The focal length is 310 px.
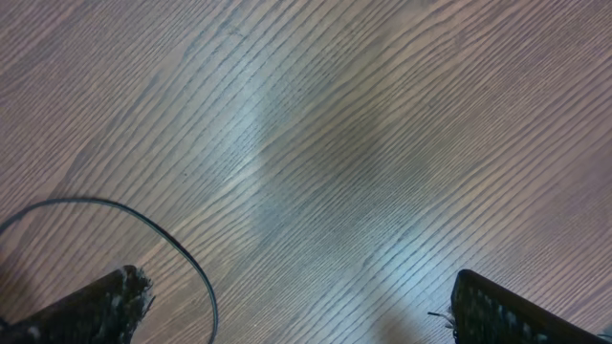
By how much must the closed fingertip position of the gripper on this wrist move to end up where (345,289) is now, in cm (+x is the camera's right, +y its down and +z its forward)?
(4.7, 9.7, 24.9)

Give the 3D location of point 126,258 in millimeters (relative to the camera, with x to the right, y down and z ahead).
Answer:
(-190, 94, 331)

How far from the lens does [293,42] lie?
29.7 centimetres

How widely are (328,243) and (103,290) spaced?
0.273 metres

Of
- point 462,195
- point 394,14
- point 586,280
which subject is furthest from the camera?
point 586,280

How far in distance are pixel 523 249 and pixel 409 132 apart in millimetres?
189

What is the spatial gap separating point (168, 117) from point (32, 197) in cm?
16.8

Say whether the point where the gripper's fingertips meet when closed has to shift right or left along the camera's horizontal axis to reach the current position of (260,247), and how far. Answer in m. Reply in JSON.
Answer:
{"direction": "left", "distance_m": 0.045}

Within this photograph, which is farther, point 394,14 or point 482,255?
point 482,255

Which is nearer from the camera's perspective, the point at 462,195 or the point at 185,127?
the point at 185,127

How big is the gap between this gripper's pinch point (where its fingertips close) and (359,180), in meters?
0.236

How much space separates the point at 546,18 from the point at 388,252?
0.280m

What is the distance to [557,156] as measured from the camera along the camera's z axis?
324 mm

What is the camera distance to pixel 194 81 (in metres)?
0.301

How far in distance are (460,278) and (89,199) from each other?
0.351 metres

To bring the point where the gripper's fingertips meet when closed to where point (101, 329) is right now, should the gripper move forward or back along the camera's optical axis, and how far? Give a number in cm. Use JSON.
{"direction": "back", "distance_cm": 2.2}

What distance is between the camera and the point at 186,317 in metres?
0.345

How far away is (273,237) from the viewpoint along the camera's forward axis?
331mm

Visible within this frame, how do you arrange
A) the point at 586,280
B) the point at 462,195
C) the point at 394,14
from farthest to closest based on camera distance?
the point at 586,280
the point at 462,195
the point at 394,14

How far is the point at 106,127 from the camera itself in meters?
0.306

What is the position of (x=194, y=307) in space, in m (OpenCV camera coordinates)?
(-0.121, 0.152, 0.343)

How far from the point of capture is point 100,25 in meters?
0.290

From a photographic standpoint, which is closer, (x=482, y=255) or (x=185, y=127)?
(x=185, y=127)

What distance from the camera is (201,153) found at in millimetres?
313

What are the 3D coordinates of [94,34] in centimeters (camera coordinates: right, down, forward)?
(-19.8, -12.9, 29.1)

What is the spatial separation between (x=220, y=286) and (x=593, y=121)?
0.430 m

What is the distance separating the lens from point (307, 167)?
0.319 meters
